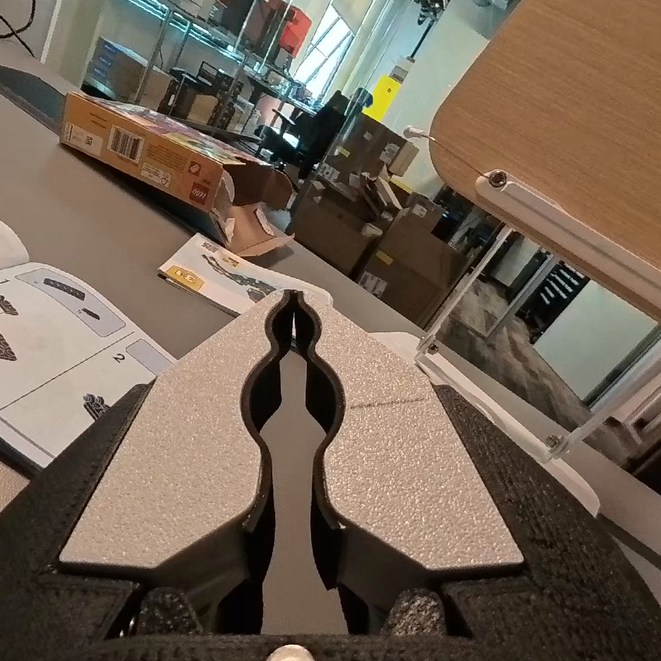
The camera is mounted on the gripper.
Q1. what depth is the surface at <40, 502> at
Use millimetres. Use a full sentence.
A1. From the lens, the surface at <40, 502> is about 70mm away.

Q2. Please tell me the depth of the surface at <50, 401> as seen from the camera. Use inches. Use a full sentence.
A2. Along the camera's viewing axis, the surface at <50, 401> is 7.3in out.

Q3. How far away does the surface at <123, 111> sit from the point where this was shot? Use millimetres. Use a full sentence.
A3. The surface at <123, 111> appears at a camera distance of 423mm.

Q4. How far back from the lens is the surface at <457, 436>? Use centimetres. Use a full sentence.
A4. The surface at <457, 436> appears at a camera distance of 8.6cm.

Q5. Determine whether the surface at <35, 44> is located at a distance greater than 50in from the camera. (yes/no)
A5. yes

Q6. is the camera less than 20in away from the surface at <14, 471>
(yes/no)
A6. yes

